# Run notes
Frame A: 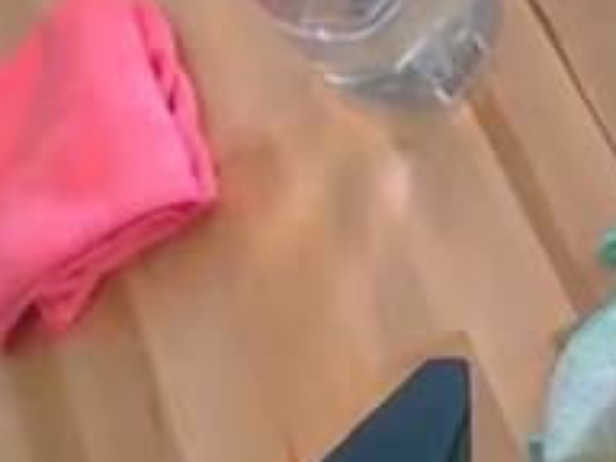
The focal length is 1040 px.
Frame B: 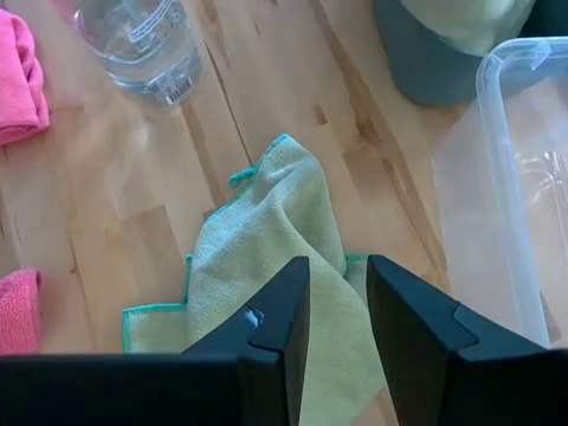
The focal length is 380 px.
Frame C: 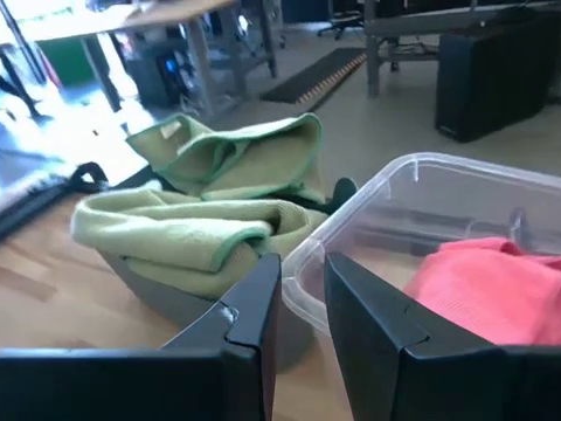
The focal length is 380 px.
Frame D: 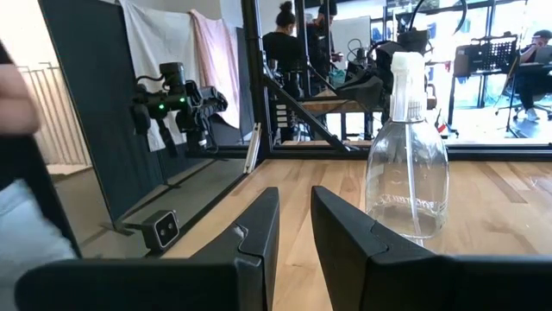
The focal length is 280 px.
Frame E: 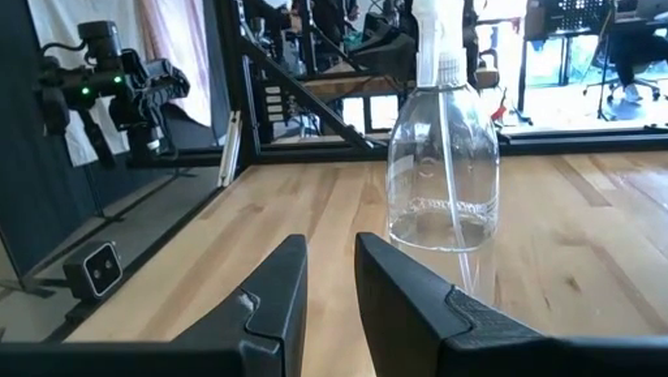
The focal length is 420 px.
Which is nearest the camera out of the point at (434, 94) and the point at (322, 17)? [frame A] The point at (322, 17)
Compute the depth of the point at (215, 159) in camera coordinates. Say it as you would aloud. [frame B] Thirty-eight centimetres
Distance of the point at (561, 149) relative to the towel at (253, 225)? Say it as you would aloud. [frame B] Thirty-four centimetres
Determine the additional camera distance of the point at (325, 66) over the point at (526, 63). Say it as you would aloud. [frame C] One hundred seventy-two centimetres
